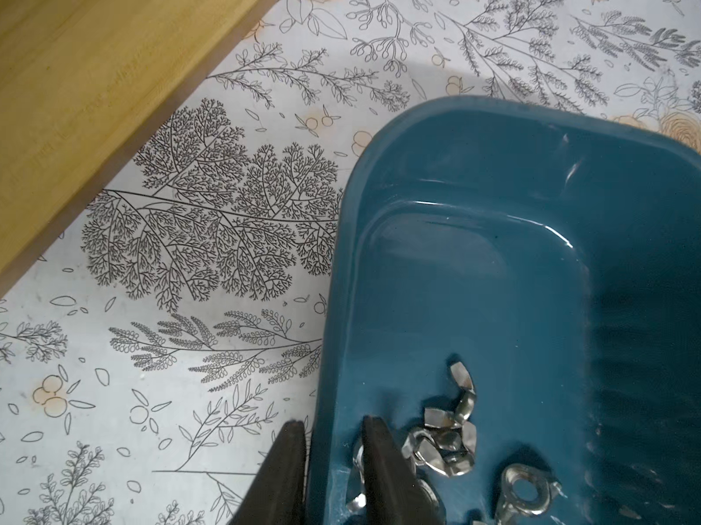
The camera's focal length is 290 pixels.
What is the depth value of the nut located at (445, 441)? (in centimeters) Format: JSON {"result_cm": 14.8}
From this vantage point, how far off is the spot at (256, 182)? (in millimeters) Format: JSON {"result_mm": 153}
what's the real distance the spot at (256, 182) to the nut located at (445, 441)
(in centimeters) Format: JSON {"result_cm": 15.5}
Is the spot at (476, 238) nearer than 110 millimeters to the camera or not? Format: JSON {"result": false}
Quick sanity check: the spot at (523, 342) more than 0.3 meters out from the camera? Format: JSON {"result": false}
